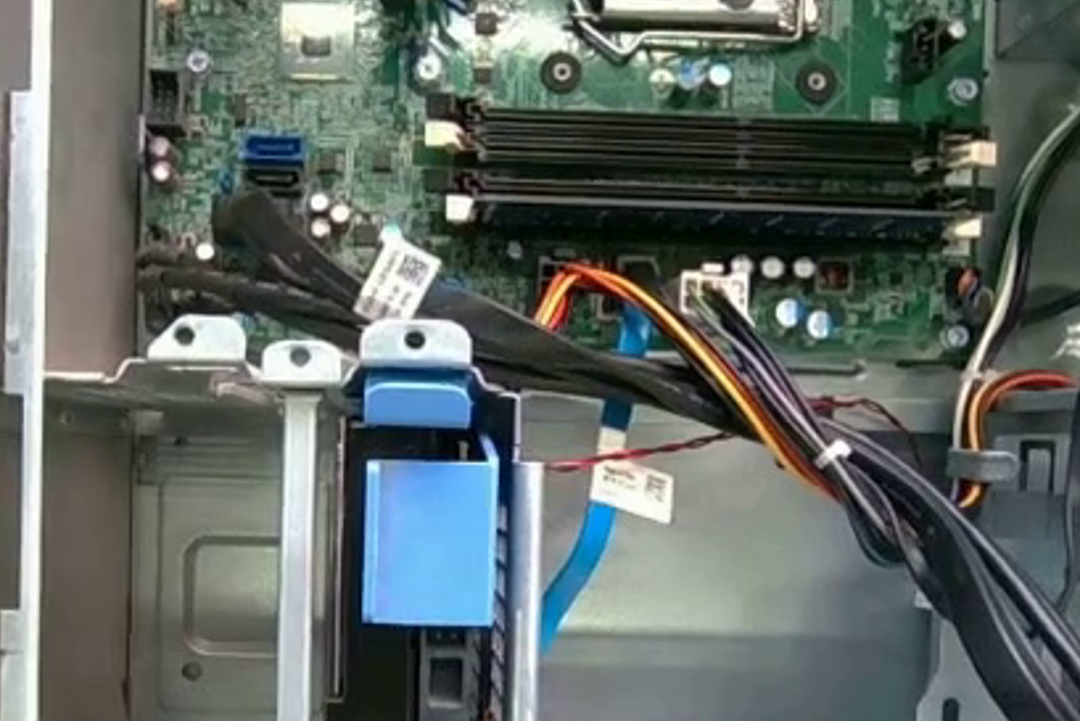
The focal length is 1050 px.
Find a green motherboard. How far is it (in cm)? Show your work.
Pixel: (278, 40)
Opposite edges: (153, 82), (980, 97)
Size in the image = √((980 − 153)² + (97 − 82)²) = 827 px
Actual size ≈ 23.9 cm
Depth = focal length × actual size / size in the image = 1050 × 23.9 / 827 = 30.3 cm
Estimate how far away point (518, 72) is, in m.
0.301
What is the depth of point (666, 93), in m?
0.302
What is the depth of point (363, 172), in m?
0.301
